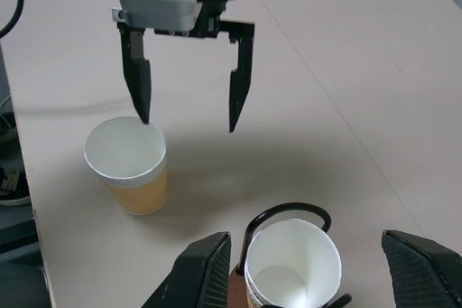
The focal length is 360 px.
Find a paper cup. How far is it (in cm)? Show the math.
Location: (124, 151)
Opposite edges: (125, 117), (125, 210)
Size in the image = 210 - 117 = 93 px
True size: about 9.3 cm
Distance from the camera = focal length * true size / size in the image = 360 * 9.3 / 93 = 36.0 cm
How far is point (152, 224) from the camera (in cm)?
37.9
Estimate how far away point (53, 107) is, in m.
0.447
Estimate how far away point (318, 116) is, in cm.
47.6
